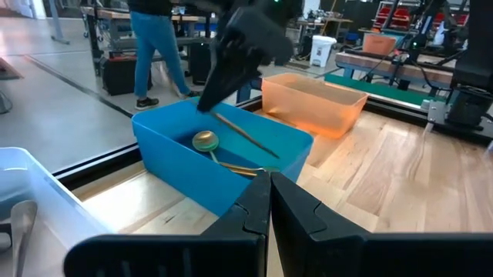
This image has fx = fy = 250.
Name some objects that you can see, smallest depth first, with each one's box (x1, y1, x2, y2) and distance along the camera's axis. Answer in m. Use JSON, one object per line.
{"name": "clear plastic bin", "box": [0, 148, 112, 277], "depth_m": 0.191}
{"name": "metal spoon", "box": [11, 200, 38, 277], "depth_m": 0.216}
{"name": "blue plastic bin", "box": [132, 101, 313, 216], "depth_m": 0.246}
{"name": "metal spoon", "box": [193, 131, 219, 163], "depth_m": 0.357}
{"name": "clear plastic bin", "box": [262, 73, 367, 138], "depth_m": 0.441}
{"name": "black box", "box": [101, 56, 153, 95], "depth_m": 2.774}
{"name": "white bucket", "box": [310, 35, 337, 67], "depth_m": 4.720}

